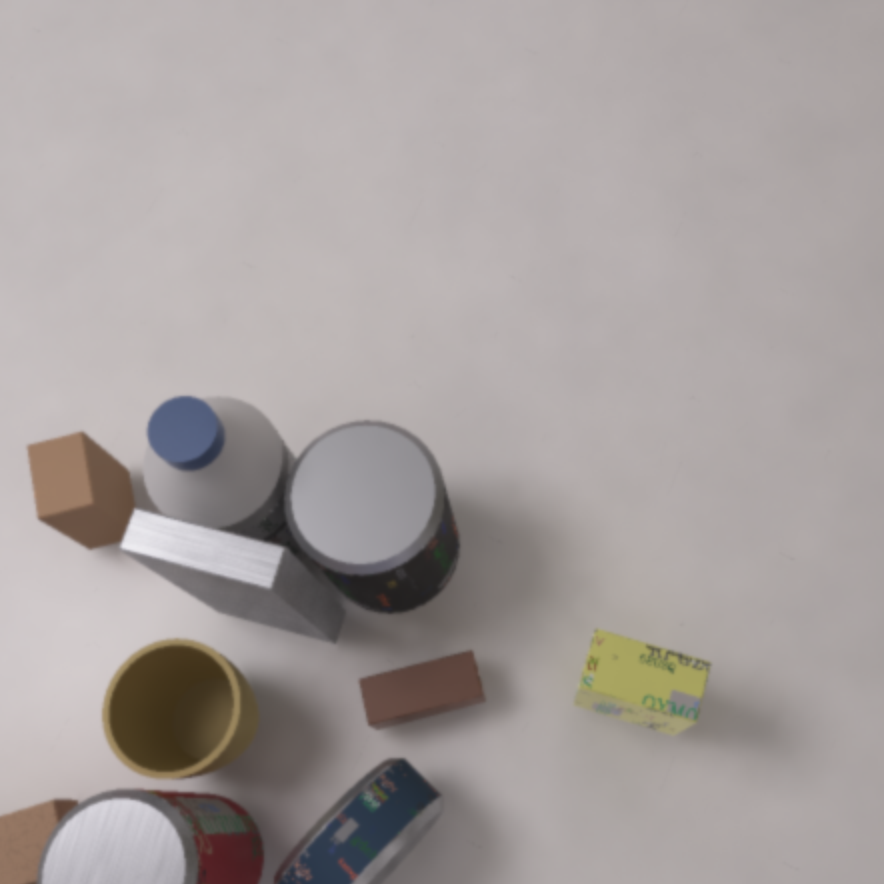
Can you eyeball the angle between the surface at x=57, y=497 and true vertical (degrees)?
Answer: 90 degrees
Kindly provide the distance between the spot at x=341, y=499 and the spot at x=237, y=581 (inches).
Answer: 3 in
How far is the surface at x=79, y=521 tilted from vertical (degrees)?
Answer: 0 degrees
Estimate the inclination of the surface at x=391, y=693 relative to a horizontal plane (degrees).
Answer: 0 degrees
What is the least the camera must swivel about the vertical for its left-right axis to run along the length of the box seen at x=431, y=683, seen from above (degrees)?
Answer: 13 degrees
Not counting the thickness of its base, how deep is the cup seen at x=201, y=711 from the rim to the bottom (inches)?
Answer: 3 in
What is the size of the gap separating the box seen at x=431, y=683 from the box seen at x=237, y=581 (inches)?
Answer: 1 in
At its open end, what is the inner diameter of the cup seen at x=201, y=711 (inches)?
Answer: 2 in
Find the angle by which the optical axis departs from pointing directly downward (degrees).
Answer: 19 degrees
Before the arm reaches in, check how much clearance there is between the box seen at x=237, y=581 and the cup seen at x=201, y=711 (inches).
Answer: 1 in
